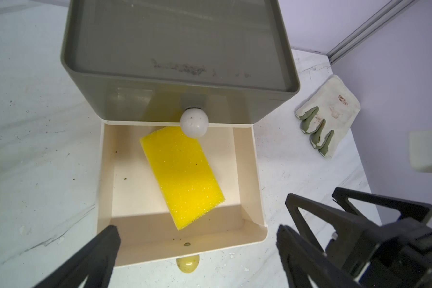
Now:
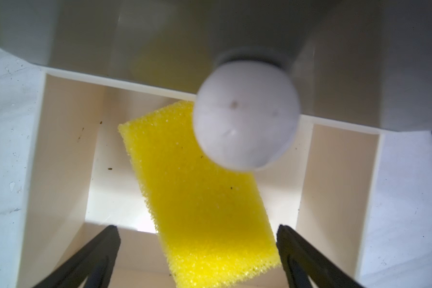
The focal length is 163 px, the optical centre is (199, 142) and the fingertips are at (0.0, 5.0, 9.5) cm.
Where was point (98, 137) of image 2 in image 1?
[115, 161]
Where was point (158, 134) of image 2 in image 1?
[158, 141]
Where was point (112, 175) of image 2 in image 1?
[127, 182]
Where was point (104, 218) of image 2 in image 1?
[125, 211]
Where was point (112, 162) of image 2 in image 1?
[125, 174]
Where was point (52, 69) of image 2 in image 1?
[109, 121]
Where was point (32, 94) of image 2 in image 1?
[39, 150]
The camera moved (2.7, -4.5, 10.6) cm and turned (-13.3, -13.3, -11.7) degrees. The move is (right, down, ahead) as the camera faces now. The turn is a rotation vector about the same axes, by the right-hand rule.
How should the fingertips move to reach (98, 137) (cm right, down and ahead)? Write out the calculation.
Match in image 1: (115, 161)
Lens distortion: small
With the camera's turn undone = (115, 161) rotated by (13.3, 13.3, 11.7) degrees = (160, 111)
Shift in x = 160 − 98 = 62 px
Pixels from centre = 160 − 199 = -39 px
Depth = (focal length × move right − pixels from centre × move ahead) / shift = (163 × 2.7 − (-39) × 10.6) / 62 = (440.1 − (-413.4)) / 62 = 853.5 / 62 = 13.8 cm
Right of the camera = (x − centre x) × depth / focal length = (98 − 199) × 13.8 / 163 = -8.6 cm
Down from the camera = (y − centre y) × depth / focal length = (137 − 142) × 13.8 / 163 = -0.4 cm
From the fingertips = (right, down, depth) − fingertips = (-8.6, -0.4, 13.8) − (0.0, 5.0, 9.5) = (-8.6, -5.4, 4.3) cm
Would closing now pinch that exact spot? no
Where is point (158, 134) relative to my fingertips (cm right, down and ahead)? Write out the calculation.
Match in image 1: (158, 141)
Lens distortion: small
With the camera's turn undone = (158, 141) rotated by (13.3, 13.3, 11.7) degrees = (201, 99)
Shift in x = 201 − 158 = 43 px
Pixels from centre = 201 − 199 = 2 px
Depth = (focal length × move right − pixels from centre × move ahead) / shift = (163 × 2.7 − 2 × 10.6) / 43 = (440.1 − 21.2) / 43 = 418.9 / 43 = 9.7 cm
Right of the camera = (x − centre x) × depth / focal length = (158 − 199) × 9.7 / 163 = -2.4 cm
Down from the camera = (y − centre y) × depth / focal length = (134 − 142) × 9.7 / 163 = -0.5 cm
From the fingertips = (right, down, depth) − fingertips = (-2.4, -0.5, 9.7) − (0.0, 5.0, 9.5) = (-2.4, -5.5, 0.2) cm
Would closing now pinch that exact spot? no
